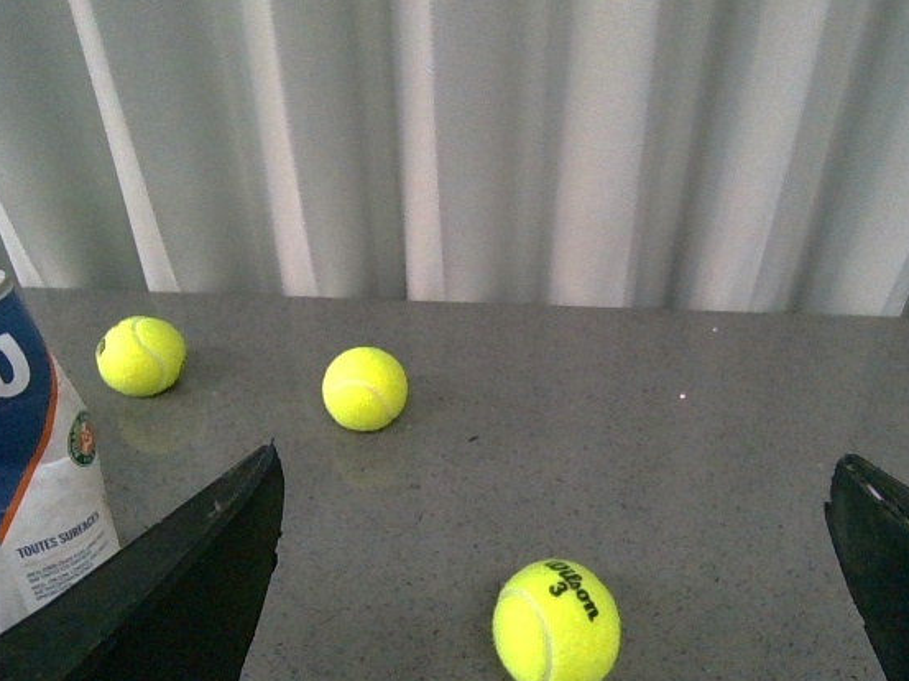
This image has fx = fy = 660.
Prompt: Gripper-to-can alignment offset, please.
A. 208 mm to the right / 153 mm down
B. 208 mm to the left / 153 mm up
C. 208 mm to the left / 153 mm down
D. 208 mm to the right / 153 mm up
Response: C

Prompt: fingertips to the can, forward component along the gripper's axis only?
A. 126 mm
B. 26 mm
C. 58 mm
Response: A

